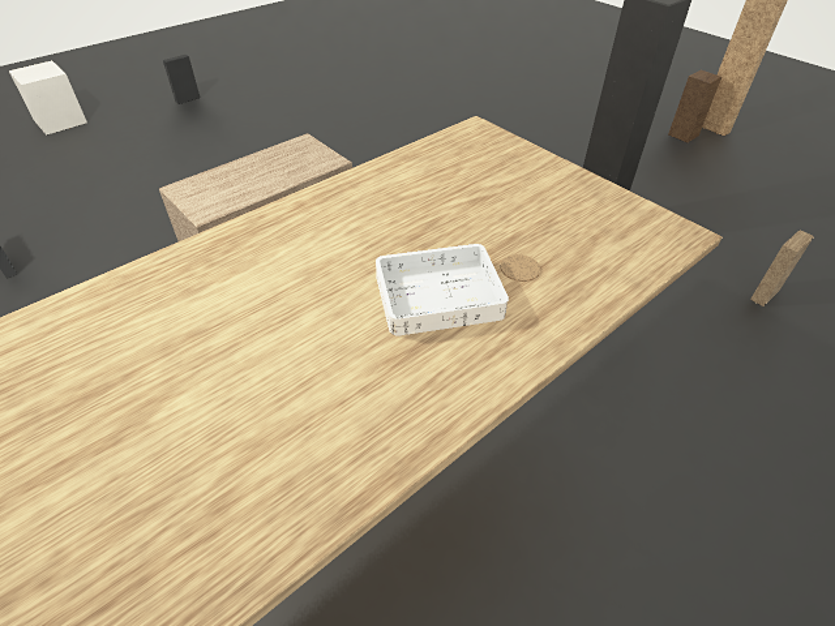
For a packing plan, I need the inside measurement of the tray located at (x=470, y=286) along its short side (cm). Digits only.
17.5

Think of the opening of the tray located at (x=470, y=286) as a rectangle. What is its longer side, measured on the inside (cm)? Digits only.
22.4

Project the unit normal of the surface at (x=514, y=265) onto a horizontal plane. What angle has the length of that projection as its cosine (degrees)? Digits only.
90

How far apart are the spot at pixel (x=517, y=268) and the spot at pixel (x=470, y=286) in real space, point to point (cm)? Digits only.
12.7

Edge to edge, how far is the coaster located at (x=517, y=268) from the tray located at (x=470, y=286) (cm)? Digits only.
3.4

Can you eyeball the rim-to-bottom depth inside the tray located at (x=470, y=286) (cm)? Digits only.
4.0

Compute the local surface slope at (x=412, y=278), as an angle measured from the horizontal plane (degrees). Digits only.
0

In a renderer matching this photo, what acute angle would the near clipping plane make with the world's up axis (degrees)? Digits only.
45

